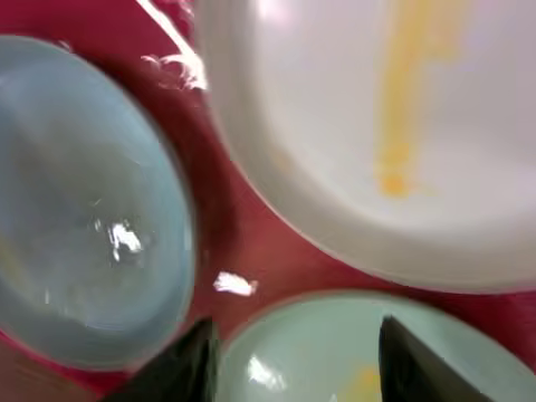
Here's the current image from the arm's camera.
Prompt: The white plate at x=530, y=216 — how much sideways and how much up or down to line up? Roughly is fine. Reply in plain English.
Response: 10 centimetres right and 0 centimetres up, then it's aligned.

Prompt: How far forward must the end effector still travel before its fingertips draw even with the white plate at x=530, y=216? Roughly is fine. Reply in plain English.
Response: The white plate at x=530, y=216: 6 centimetres.

